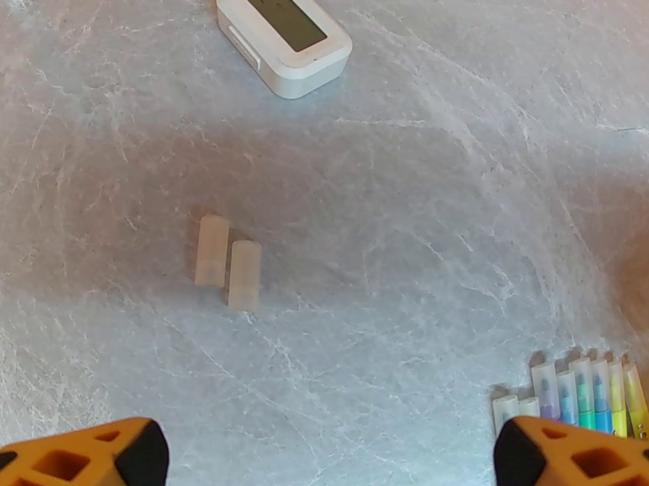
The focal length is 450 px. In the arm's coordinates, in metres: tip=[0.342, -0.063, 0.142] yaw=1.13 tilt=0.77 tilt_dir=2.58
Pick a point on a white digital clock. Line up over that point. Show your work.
White digital clock: pixel (283, 33)
Spot straight below the gripper: (268, 382)
Error right in the picture ≈ 0.002 m
Error up in the picture ≈ 0.197 m
Picture right, in the arm's axes = (cos(yaw), sin(yaw)) = (cos(1.13), sin(1.13)) = (0.427, 0.904)
Picture up, in the arm's axes = (-sin(yaw), cos(yaw)) = (-0.904, 0.427)
Move = error right × picture right + error up × picture up = 0.002 × (0.427, 0.904) + 0.197 × (-0.904, 0.427) = (-0.177, 0.086) m
New position = tip + move = (0.342, -0.063) + (-0.177, 0.086) = (0.165, 0.023) m
Length of the move = √((-0.177)² + 0.086²) = 0.197 m
Lined up before the move (within 0.02 m)? 0.197 ≥ 0.02, so no
